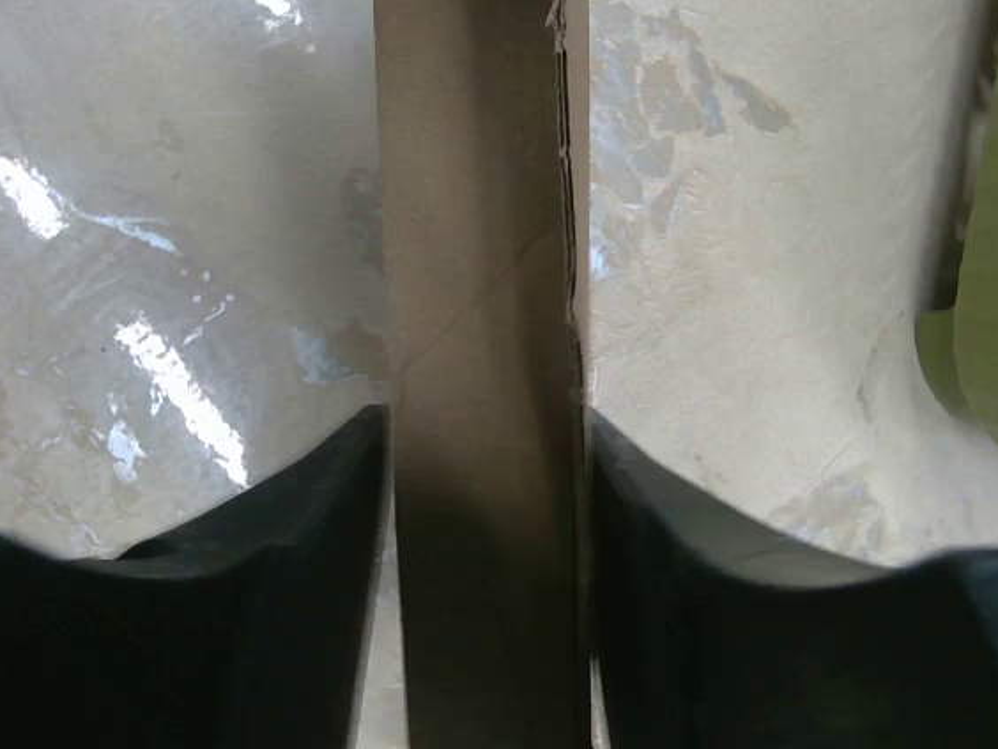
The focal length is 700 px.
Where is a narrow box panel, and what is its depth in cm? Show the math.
Pixel: (476, 254)
Edge pixels: (390, 327), (565, 320)
Size in the image = sqrt((565 - 390)^2 + (327 - 320)^2) = 175 px
True size ≈ 2.8 cm
Depth = focal length * true size / size in the image = 700 * 2.8 / 175 = 11.2 cm
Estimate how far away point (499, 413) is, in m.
0.11
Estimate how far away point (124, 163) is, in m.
0.21
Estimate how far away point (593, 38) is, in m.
0.24
